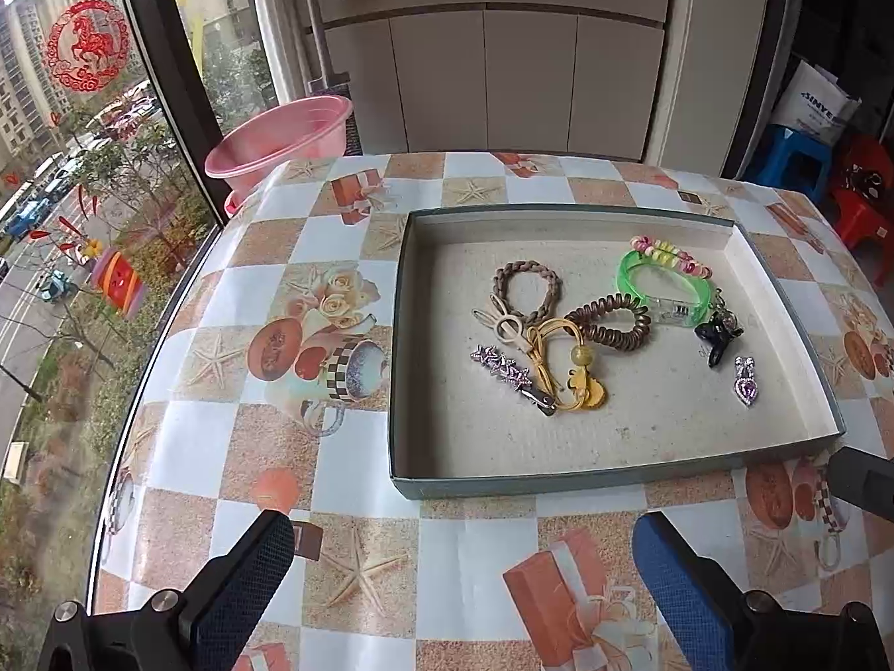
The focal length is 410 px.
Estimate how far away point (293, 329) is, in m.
0.27
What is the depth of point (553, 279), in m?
0.28
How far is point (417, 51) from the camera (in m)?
0.94
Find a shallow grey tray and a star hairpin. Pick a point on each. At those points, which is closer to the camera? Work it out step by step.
Shallow grey tray: at (558, 479), depth ~ 18.7 cm
Star hairpin: at (508, 375), depth ~ 24.3 cm
Compare the depths: 18.7 < 24.3
Closer: shallow grey tray
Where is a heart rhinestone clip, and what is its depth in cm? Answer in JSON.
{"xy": [745, 385], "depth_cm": 23.4}
